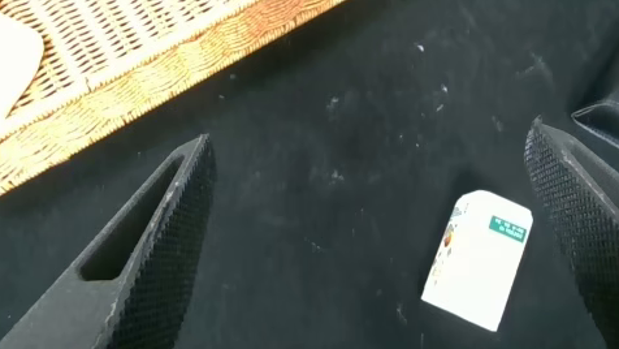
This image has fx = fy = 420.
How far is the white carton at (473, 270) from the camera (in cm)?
25.8
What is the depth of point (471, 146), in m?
0.31
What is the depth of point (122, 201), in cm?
29.4
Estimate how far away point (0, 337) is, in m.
0.27
